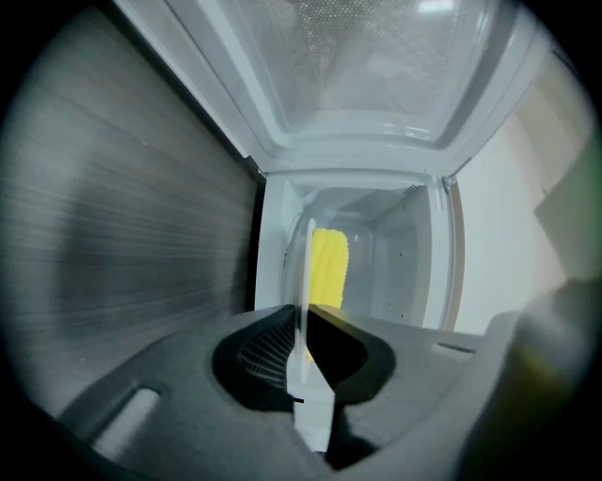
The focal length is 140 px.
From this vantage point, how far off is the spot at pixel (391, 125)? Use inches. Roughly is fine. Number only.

3

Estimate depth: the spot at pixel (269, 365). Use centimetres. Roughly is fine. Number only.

7

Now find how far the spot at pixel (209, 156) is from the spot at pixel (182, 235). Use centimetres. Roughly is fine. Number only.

7

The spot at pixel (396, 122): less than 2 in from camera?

no

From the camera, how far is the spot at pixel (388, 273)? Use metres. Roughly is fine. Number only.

0.28

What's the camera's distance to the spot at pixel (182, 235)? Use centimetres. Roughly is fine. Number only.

9

